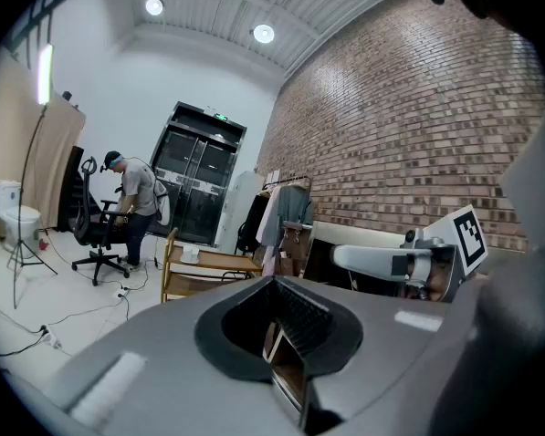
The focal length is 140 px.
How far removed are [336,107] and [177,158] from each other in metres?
3.329

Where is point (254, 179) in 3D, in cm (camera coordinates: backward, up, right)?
(-255.7, 74.3, -34.9)

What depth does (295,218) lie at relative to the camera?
1.208m

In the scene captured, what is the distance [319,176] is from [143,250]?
330.5 cm

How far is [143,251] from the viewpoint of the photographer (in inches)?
81.33

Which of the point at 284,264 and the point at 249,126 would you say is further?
the point at 249,126

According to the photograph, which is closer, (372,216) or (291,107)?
(372,216)

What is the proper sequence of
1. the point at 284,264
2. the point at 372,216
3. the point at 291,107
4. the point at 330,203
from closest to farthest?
the point at 284,264, the point at 372,216, the point at 330,203, the point at 291,107

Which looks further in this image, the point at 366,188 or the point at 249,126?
the point at 249,126

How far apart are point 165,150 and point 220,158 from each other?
1.359m

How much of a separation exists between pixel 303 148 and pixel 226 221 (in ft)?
6.545

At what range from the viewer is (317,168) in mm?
1429

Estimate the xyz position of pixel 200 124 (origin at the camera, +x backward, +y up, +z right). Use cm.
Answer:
(-275.9, 231.4, -178.8)

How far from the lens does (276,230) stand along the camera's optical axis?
1.058 metres

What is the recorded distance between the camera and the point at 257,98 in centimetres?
319.2

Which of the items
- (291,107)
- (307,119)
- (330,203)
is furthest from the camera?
(291,107)

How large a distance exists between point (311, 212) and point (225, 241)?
1777 millimetres

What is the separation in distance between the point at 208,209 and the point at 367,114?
135.13 inches

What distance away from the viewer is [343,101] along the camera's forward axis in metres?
1.191

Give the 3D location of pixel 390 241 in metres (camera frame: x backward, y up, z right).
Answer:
(-0.344, -0.074, 0.356)

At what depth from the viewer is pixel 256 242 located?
1.934 meters

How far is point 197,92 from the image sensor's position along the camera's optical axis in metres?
2.411

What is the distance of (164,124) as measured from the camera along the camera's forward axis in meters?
2.263
